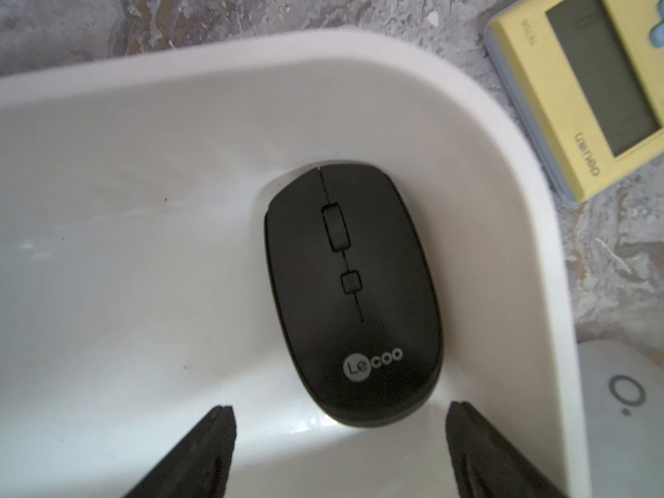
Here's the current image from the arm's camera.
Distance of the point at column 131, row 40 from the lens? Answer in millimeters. The depth is 121 millimeters.
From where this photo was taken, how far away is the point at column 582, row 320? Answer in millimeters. The depth is 124 millimeters.
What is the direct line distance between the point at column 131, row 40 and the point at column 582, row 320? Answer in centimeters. That's roughly 22.6 centimeters.
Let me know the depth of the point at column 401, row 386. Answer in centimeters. Estimated at 9.3 centimeters.
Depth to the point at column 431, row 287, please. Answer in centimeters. The depth is 9.5 centimeters.
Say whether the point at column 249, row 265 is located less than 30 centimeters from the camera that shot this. yep
